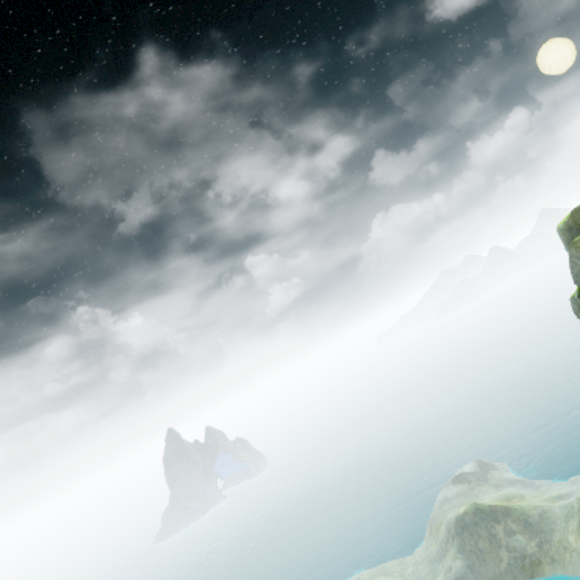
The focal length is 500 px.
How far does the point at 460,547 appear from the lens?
58083mm

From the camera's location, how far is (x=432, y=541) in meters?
68.7

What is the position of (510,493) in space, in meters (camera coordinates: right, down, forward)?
(30.64, 28.09, 68.30)

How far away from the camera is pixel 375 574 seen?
223 ft

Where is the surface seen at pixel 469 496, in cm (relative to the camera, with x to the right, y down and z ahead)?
(2586, 2947, 7075)

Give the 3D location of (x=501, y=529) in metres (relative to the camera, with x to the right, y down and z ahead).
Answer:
(24.30, 27.37, 56.59)

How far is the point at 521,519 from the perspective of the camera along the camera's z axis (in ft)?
186

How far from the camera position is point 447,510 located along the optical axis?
69343 mm

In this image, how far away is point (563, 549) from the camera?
51.3 m

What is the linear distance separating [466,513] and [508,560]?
6.55 m

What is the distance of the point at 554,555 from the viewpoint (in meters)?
51.8

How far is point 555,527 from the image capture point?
175ft

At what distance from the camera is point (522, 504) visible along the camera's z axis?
2466 inches
